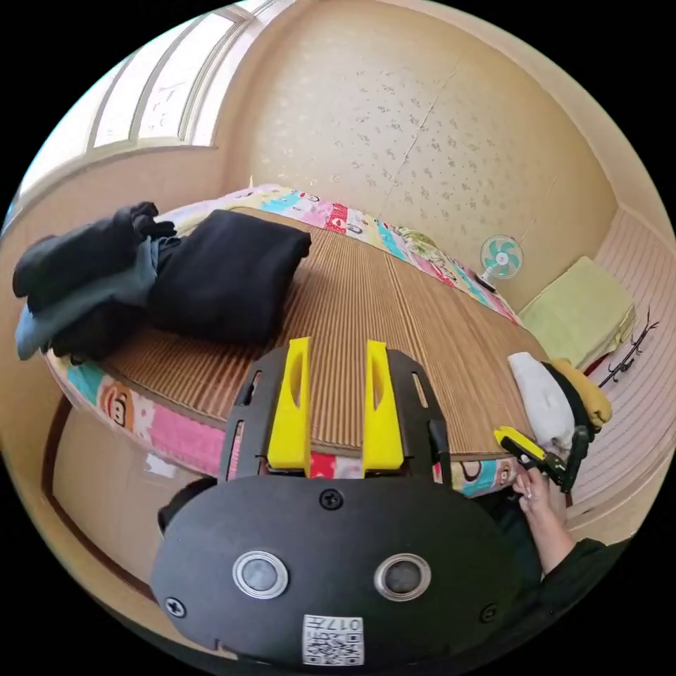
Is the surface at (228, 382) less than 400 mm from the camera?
Yes.
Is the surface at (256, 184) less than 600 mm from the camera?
No.
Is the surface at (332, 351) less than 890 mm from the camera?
Yes.
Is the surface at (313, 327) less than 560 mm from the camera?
Yes.
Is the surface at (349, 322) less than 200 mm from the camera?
No.
